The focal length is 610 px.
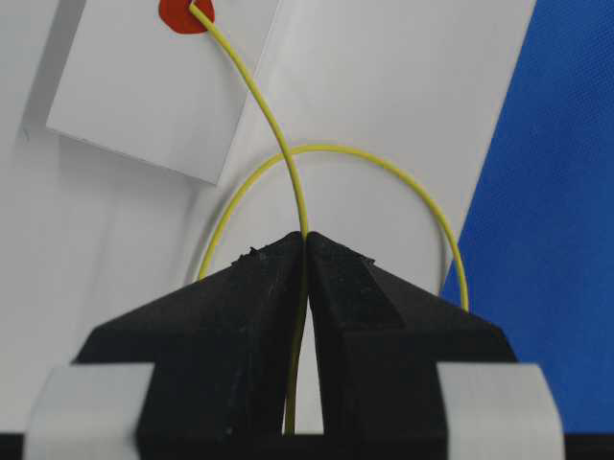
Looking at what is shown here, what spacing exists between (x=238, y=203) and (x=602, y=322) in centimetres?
14.9

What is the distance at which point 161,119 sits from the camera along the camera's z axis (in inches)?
7.27

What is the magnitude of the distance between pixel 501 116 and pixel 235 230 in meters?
0.107

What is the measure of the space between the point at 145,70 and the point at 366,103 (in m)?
0.076

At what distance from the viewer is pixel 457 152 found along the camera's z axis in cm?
22.0

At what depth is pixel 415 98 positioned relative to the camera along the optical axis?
217mm

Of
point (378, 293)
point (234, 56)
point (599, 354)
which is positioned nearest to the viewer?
point (378, 293)

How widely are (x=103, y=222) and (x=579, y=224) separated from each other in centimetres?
17.5

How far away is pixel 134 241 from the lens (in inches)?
7.95

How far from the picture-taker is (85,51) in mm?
181

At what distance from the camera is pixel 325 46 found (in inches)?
8.28

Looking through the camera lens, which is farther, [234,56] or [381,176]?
[381,176]

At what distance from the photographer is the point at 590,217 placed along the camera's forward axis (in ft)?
0.766

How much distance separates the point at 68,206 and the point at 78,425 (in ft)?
0.482

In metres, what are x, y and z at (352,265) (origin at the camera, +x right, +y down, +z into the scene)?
(0.011, 0.008, 0.120)

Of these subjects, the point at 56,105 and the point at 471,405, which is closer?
the point at 471,405

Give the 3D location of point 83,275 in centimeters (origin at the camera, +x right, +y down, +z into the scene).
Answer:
(-7.0, 1.6, 20.0)

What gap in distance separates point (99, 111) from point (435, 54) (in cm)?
11.7

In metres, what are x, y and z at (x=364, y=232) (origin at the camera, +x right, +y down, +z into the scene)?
(0.024, 0.002, 0.217)

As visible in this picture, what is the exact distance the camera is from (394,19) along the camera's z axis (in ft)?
0.701

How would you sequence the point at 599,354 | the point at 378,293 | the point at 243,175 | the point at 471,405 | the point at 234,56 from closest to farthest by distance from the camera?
1. the point at 471,405
2. the point at 378,293
3. the point at 234,56
4. the point at 243,175
5. the point at 599,354

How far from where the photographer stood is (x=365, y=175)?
0.215 m

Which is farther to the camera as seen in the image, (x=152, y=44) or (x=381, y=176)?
(x=381, y=176)
